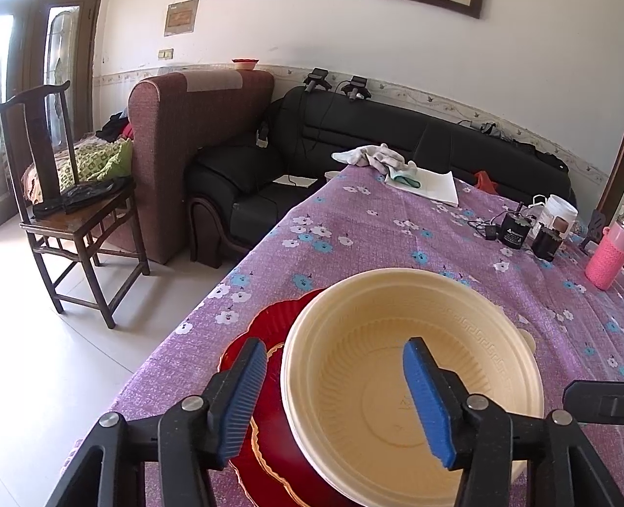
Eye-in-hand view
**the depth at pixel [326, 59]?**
about 158.4cm

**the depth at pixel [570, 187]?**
about 125.5cm

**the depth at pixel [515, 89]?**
about 129.1cm

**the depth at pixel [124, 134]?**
about 192.5cm

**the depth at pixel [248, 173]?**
about 131.1cm

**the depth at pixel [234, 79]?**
about 133.7cm

